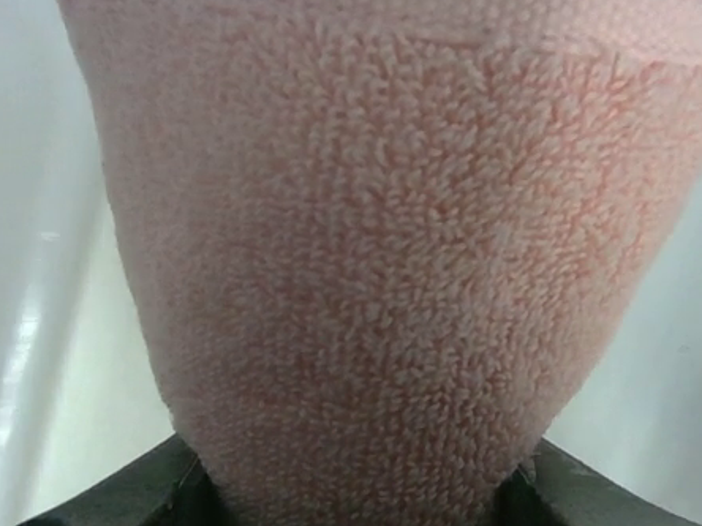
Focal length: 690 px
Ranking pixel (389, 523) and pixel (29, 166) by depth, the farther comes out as pixel (29, 166).
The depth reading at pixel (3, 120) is 0.295 m.
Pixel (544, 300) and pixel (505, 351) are 0.007 m apart.
